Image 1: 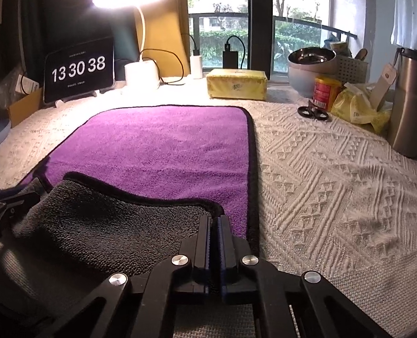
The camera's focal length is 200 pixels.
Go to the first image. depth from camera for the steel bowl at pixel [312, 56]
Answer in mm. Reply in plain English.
The steel bowl at pixel [312, 56] sits about 386 millimetres away.
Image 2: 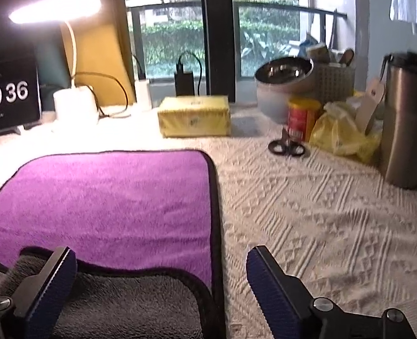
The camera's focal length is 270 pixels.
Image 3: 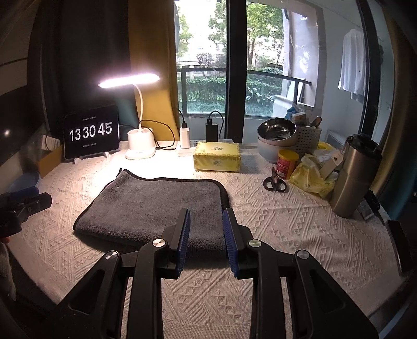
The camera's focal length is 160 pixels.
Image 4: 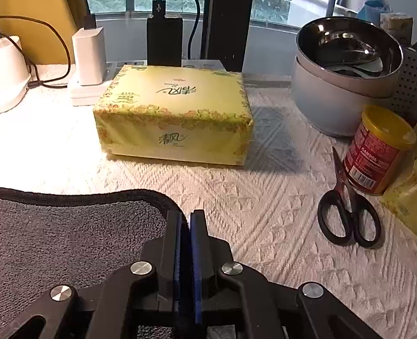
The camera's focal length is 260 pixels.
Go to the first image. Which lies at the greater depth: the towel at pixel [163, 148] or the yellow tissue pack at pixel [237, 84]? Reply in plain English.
My answer is the yellow tissue pack.
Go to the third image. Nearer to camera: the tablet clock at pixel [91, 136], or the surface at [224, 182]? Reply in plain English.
That's the surface at [224, 182].
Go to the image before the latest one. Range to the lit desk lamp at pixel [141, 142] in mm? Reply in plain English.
Around 506 millimetres.
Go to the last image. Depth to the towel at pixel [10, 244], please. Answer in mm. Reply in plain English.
It's 130 millimetres away.
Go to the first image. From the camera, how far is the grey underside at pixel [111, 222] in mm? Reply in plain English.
The grey underside at pixel [111, 222] sits about 122 millimetres away.
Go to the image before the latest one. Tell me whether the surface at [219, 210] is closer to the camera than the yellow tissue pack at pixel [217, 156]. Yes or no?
Yes.
